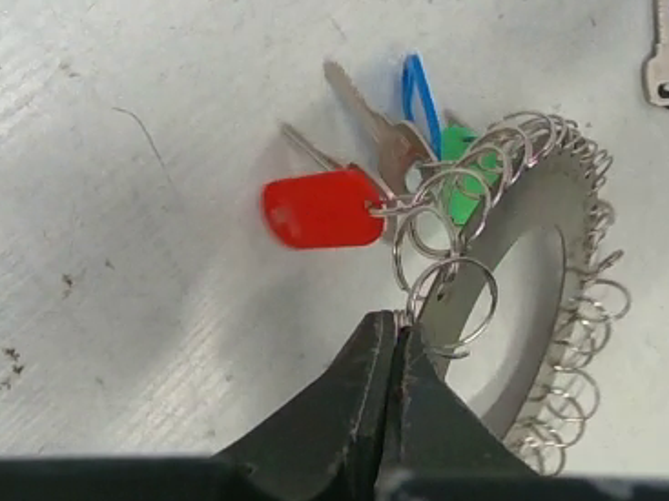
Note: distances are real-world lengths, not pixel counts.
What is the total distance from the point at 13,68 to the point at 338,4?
94mm

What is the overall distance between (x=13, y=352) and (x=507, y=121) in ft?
0.57

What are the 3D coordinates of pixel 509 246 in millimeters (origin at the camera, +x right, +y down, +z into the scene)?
(58, -1, 234)

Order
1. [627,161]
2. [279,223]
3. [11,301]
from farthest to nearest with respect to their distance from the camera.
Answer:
[627,161] → [279,223] → [11,301]

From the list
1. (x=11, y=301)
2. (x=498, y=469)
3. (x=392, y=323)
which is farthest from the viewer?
(x=11, y=301)

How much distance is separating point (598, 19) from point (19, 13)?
198 mm

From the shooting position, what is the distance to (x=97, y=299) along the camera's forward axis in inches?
8.18

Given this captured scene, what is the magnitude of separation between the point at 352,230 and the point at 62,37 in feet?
0.30

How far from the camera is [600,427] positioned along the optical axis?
287 millimetres

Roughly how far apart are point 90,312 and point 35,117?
54 millimetres

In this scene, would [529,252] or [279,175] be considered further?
[529,252]

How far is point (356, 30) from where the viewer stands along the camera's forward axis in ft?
0.75

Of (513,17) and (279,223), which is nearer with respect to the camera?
(279,223)

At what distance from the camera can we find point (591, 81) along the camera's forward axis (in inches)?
10.52

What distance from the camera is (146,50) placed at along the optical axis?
0.21 m

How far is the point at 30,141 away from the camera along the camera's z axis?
0.648 ft

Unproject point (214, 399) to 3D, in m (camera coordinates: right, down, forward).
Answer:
(-0.036, 0.045, 0.223)

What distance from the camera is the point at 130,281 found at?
21.1cm

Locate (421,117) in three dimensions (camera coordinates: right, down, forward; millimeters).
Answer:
(30, -44, 239)

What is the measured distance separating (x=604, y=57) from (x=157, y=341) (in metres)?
0.19

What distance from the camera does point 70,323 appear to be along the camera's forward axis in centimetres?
20.6

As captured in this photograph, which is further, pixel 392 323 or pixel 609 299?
pixel 609 299

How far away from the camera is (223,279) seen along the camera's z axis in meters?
0.22
